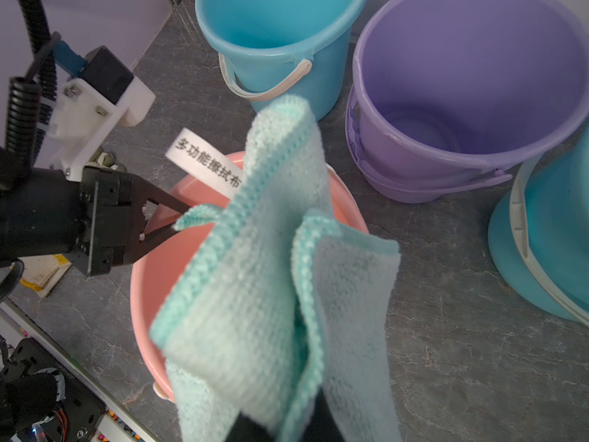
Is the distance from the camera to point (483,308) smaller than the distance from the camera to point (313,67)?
no

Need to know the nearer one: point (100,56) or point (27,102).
point (27,102)

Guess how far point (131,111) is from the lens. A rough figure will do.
17 cm

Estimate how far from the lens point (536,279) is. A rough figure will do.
26 cm

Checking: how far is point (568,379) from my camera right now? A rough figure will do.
33 cm

